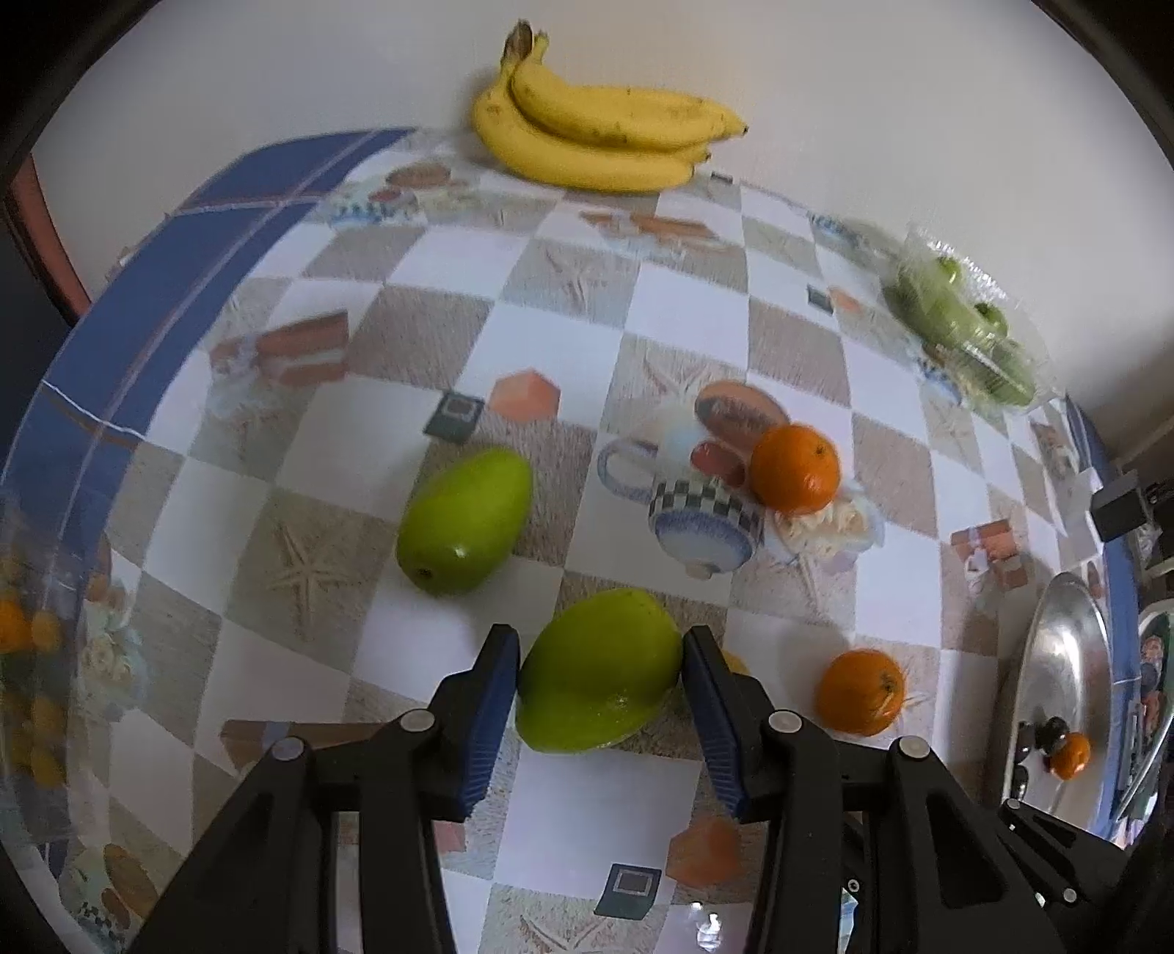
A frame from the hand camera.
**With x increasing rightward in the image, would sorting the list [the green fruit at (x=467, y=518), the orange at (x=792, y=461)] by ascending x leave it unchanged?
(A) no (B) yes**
(B) yes

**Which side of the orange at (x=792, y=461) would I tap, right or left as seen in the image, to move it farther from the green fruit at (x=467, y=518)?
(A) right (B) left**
(B) left

